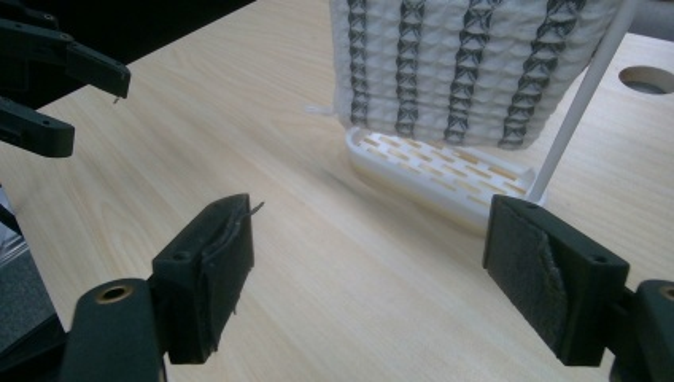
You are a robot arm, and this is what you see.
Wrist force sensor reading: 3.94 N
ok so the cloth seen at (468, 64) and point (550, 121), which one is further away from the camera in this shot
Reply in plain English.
Given the cloth seen at (468, 64) and point (550, 121), the farther one from the lens is point (550, 121).
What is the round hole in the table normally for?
It is normally used for passing cables through the table.
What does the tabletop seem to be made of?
It seems to be made of light wood or a wood-look laminate.
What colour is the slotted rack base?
White
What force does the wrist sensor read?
3.94 N
